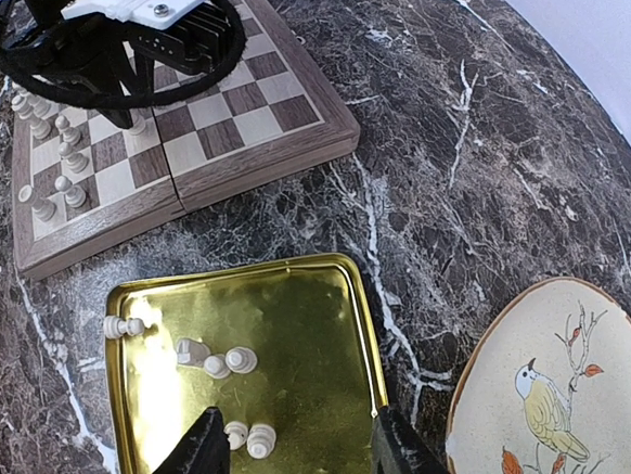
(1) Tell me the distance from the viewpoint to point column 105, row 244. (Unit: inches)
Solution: 9.6in
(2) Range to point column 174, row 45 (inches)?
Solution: 5.8in
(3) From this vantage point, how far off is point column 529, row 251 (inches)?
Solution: 10.6in
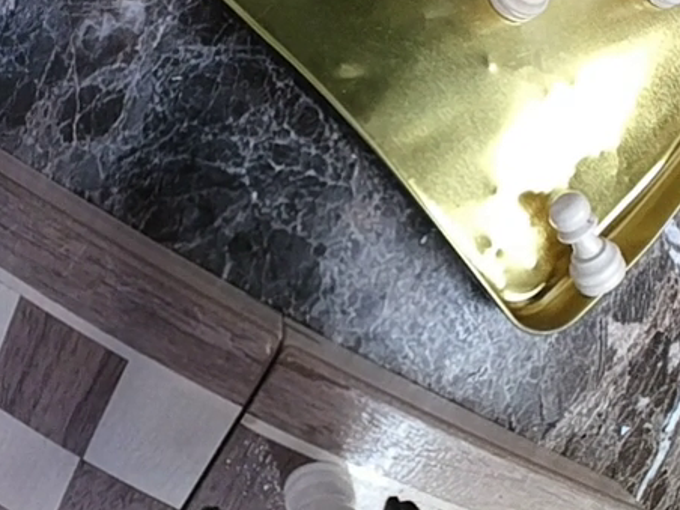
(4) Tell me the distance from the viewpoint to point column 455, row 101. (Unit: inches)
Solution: 5.1in
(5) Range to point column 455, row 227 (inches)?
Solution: 5.3in
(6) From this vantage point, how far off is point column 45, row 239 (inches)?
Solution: 3.9in
